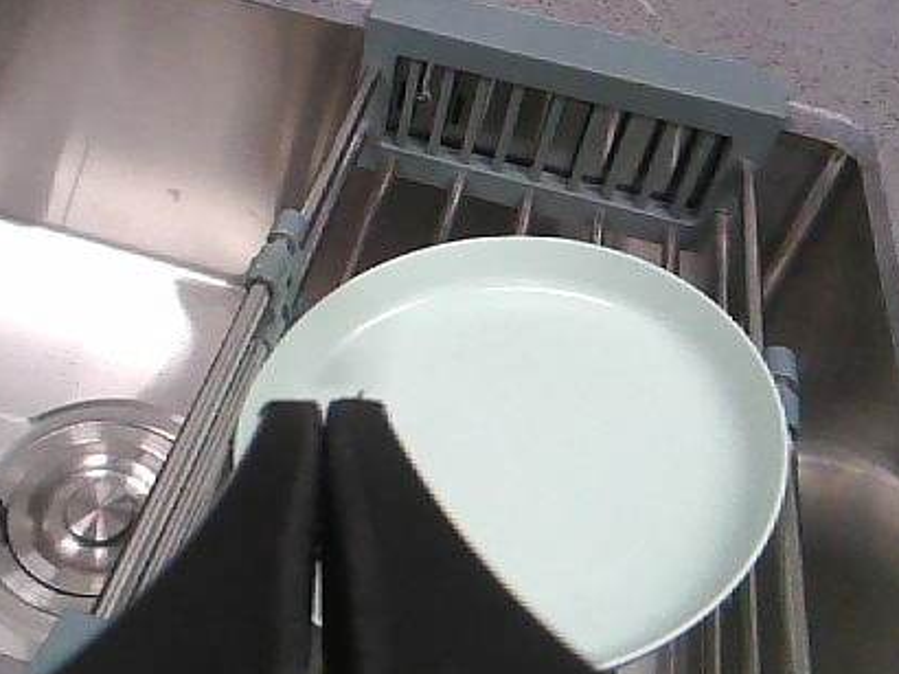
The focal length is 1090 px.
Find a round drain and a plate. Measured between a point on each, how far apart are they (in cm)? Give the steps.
Round drain: at (69, 492), depth ~ 54.3 cm
Plate: at (584, 411), depth ~ 39.1 cm
Gap in the image plane ~ 23.0 cm
Depth gap = 54.3 - 39.1 = 15.2 cm
Straight-line distance = sqrt(gap in the image plane**2 + depth gap**2) = sqrt(23.0**2 + 15.2**2) = 27.6 cm
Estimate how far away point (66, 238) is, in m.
0.666
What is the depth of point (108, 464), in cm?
55.8
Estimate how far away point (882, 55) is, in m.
0.532
